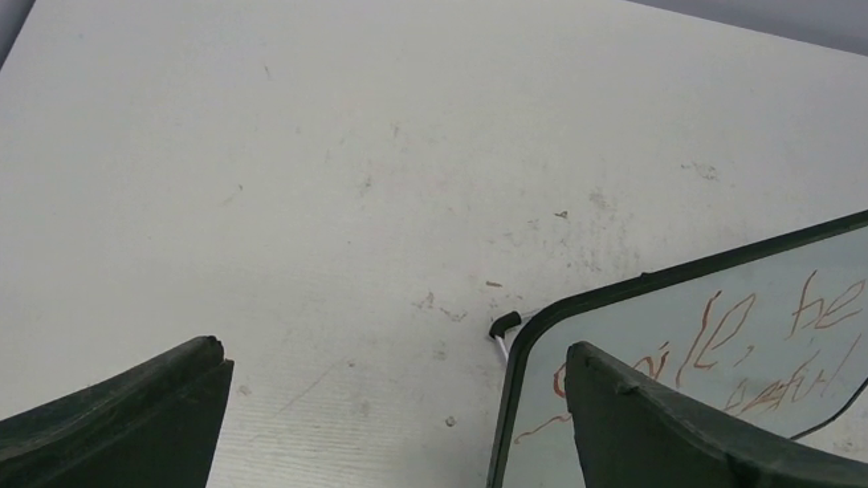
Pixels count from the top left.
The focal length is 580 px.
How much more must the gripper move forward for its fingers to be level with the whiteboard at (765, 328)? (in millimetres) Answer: 76
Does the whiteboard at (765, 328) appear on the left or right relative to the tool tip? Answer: right
